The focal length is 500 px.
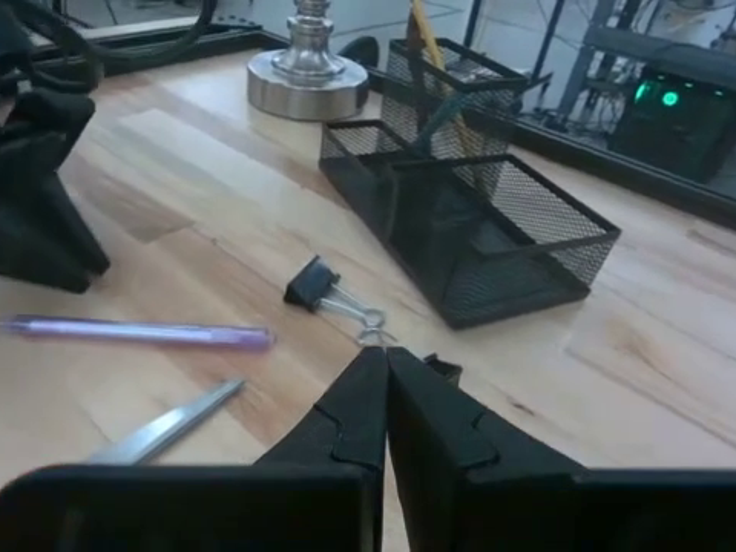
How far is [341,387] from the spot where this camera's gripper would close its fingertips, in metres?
0.027

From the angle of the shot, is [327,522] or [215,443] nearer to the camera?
[327,522]

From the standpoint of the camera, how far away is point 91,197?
34.1 cm

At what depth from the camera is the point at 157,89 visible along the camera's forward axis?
51.2cm

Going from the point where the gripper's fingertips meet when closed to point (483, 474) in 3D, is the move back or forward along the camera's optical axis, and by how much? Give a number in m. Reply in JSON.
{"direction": "back", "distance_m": 0.052}

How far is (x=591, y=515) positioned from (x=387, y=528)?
176 mm

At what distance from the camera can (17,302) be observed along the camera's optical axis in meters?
0.254

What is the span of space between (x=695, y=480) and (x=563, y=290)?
0.968 feet

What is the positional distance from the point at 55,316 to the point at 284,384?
0.415 ft

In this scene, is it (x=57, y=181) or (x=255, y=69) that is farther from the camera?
(x=255, y=69)

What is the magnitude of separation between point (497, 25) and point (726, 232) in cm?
349.0

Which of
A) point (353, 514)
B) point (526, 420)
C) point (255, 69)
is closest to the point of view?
point (353, 514)

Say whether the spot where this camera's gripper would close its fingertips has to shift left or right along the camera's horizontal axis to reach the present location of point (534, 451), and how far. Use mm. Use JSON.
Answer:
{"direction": "right", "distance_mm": 17}

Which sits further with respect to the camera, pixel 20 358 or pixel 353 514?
pixel 20 358

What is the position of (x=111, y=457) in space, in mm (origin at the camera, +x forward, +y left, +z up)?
(192, 103, -73)

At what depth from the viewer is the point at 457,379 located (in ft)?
0.814

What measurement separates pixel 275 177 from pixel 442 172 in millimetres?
137

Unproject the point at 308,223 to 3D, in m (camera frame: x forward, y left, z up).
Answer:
(0.353, 0.043, 0.037)

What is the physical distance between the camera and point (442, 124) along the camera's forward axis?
344mm

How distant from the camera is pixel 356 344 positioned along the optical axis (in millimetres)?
268

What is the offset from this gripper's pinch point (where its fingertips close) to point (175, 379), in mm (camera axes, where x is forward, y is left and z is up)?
(123, 96, -30)

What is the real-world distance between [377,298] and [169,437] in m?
0.142

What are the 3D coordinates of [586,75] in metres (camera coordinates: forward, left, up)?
(2.990, -1.274, 1.172)

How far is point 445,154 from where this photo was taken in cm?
36.0

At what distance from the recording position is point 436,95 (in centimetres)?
34.0

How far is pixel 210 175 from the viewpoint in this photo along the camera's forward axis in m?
0.387

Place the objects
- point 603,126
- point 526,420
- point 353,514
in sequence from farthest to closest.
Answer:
1. point 603,126
2. point 526,420
3. point 353,514
